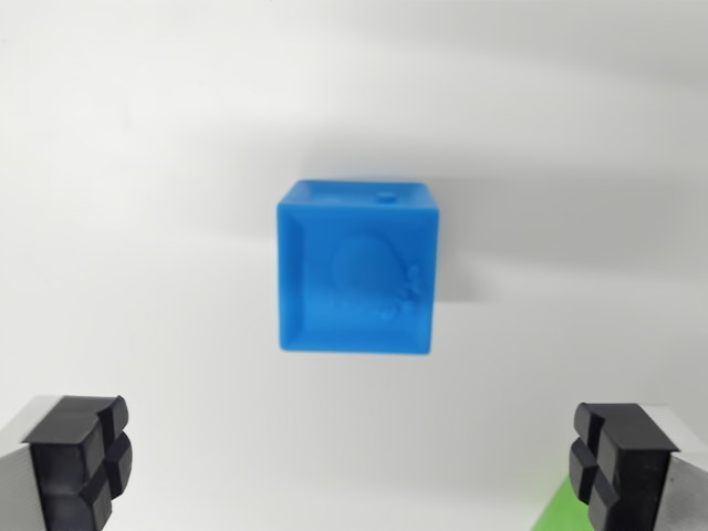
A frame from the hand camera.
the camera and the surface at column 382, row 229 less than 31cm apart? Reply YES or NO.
YES

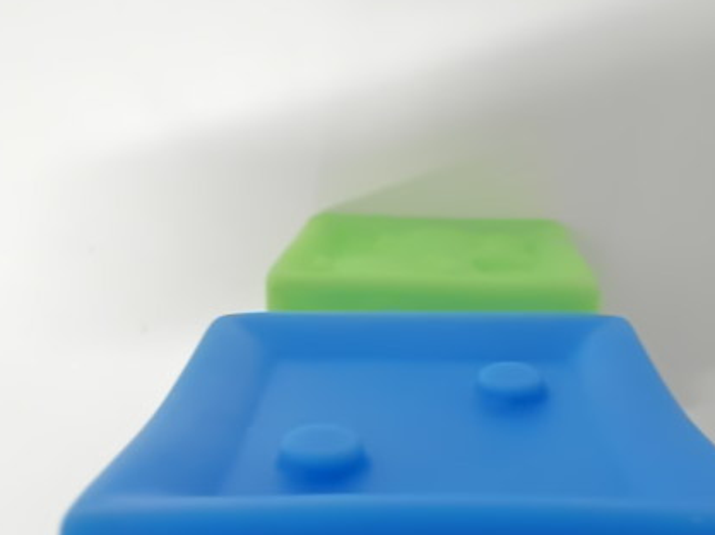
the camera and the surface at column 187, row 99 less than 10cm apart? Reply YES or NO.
NO

